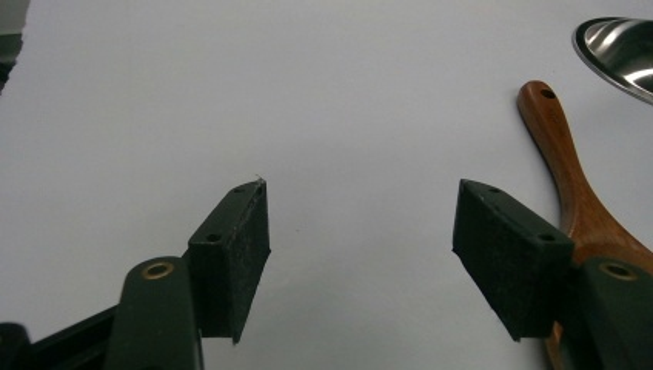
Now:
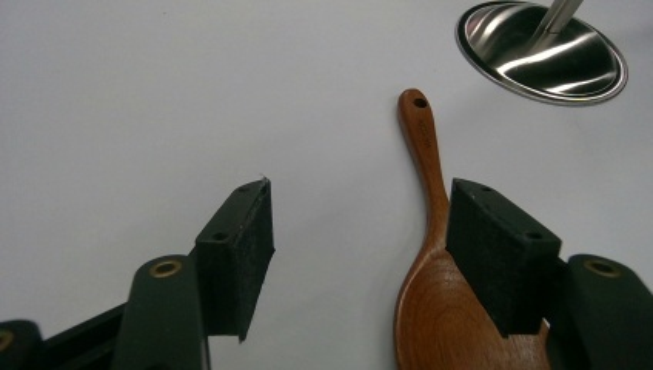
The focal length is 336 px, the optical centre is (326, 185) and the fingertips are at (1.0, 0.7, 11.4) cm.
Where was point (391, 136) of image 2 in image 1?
[512, 125]
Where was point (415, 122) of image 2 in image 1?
[544, 111]
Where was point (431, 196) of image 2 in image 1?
[572, 182]
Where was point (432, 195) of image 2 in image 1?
[572, 181]
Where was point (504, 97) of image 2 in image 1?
[634, 106]
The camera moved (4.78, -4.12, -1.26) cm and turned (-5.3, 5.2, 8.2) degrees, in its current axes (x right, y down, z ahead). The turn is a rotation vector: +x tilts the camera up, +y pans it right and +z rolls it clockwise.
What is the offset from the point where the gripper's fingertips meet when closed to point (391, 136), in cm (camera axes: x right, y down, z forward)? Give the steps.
Match in image 1: (512, 125)
Lens distortion: small
Without the rotation = (512, 125) rotated by (5.3, -5.2, -8.2) degrees = (466, 72)
Shift in x = 466 - 391 = 75 px
Pixels from centre = 466 - 326 = 140 px
Depth = (focal length · move right - pixels from centre · move ahead) / shift = (336 · 4.78 - 140 · (-1.26)) / 75 = (1606.08 - (-176.4)) / 75 = 1782.48 / 75 = 23.8 cm
Right of the camera = (x - centre x) · depth / focal length = (391 - 326) · 23.8 / 336 = 4.6 cm
Down from the camera = (y - centre y) · depth / focal length = (136 - 185) · 23.8 / 336 = -3.5 cm
From the fingertips = (right, down, depth) - fingertips = (4.6, -3.5, 23.8) - (1.0, 0.7, 11.4) = (3.6, -4.2, 12.4) cm
Would the fingertips close on that exact spot? no
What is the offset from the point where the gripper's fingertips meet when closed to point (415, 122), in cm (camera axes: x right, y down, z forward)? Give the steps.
Match in image 1: (544, 111)
Lens distortion: small
Without the rotation = (544, 111) rotated by (5.3, -5.2, -8.2) degrees = (494, 55)
Shift in x = 494 - 415 = 79 px
Pixels from centre = 494 - 326 = 168 px
Depth = (focal length · move right - pixels from centre · move ahead) / shift = (336 · 4.78 - 168 · (-1.26)) / 79 = (1606.08 - (-211.68)) / 79 = 1817.76 / 79 = 23.0 cm
Right of the camera = (x - centre x) · depth / focal length = (415 - 326) · 23.0 / 336 = 6.1 cm
Down from the camera = (y - centre y) · depth / focal length = (122 - 185) · 23.0 / 336 = -4.3 cm
From the fingertips = (right, down, depth) - fingertips = (6.1, -4.3, 23.0) - (1.0, 0.7, 11.4) = (5.1, -5.0, 11.6) cm
Would the fingertips close on that exact spot? no
